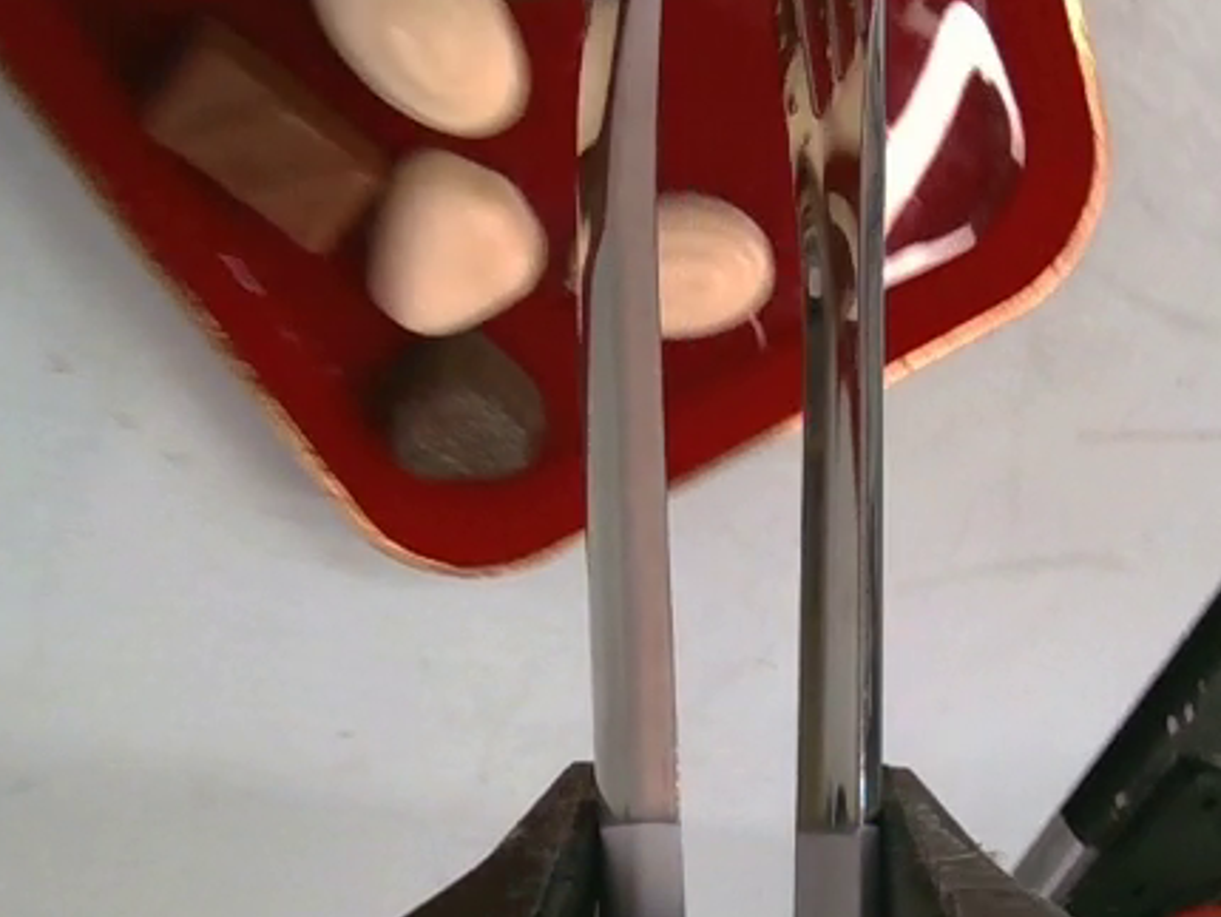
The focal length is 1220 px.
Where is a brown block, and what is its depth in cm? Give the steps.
Position in the image: (239, 120)
Edges: (229, 192), (304, 89)
Apparent span = sqrt((304 - 229)^2 + (192 - 89)^2) = 127 px
True span ≈ 2.2 cm
Distance from the camera = focal length * true span / apparent span = 1220 * 2.2 / 127 = 21.1 cm
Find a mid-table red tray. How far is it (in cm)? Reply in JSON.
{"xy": [80, 21], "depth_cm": 19.8}
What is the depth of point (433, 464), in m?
0.243
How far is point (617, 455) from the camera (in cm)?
13.4
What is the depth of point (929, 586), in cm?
32.1
